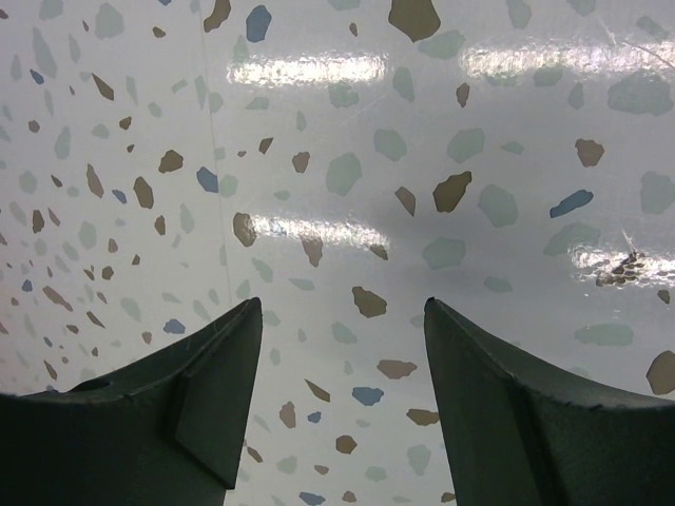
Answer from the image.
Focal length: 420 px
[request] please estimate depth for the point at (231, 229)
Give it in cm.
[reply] I'd say 22.7 centimeters.
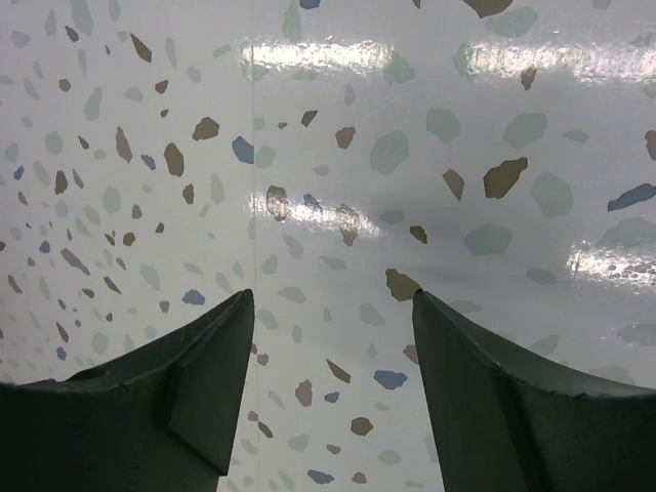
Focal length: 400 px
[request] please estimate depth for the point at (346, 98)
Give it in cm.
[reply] I'd say 18.1 centimeters.
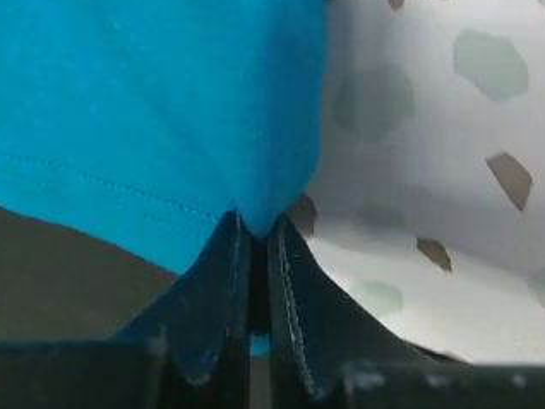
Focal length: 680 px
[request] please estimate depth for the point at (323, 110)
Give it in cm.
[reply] I'd say 14.8 centimeters.
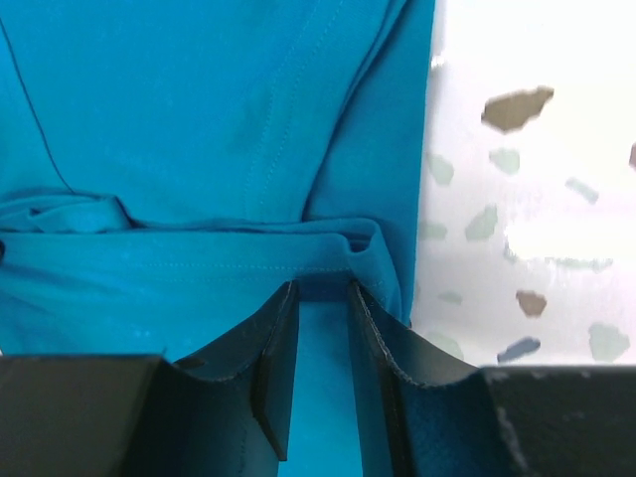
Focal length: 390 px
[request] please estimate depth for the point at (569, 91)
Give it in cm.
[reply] I'd say 11.1 centimeters.
